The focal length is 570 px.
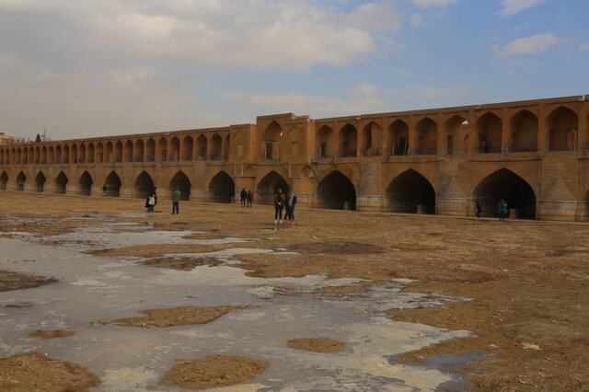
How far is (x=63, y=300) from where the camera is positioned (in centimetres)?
689

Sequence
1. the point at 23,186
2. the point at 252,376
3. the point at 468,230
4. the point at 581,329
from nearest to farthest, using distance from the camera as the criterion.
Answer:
the point at 252,376, the point at 581,329, the point at 468,230, the point at 23,186

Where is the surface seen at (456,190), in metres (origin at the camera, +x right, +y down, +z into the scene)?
(8.14, -0.30, 28.61)

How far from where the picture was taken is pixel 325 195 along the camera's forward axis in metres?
35.7

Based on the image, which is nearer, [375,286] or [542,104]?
[375,286]

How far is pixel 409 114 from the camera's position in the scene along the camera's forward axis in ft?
101

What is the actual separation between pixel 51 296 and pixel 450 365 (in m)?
4.94

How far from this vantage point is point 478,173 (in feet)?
91.7

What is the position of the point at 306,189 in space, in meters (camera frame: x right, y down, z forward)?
(0.71, -0.43, 35.09)

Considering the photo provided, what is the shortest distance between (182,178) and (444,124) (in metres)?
23.8

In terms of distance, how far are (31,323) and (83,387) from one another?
2.06m

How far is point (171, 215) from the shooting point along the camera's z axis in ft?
77.6

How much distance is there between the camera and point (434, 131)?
31.5 metres

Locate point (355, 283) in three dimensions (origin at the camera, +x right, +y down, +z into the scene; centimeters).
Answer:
(93, 134, 864)

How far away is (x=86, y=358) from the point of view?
4711mm

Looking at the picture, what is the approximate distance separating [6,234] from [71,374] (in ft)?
38.0

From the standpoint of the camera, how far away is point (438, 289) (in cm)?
832

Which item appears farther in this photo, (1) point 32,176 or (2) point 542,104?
(1) point 32,176

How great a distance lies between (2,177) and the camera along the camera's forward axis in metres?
66.4

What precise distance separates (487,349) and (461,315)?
1365 mm

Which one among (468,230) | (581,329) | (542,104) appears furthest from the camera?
(542,104)

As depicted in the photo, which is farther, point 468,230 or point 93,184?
point 93,184

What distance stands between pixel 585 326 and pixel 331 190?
30104 mm
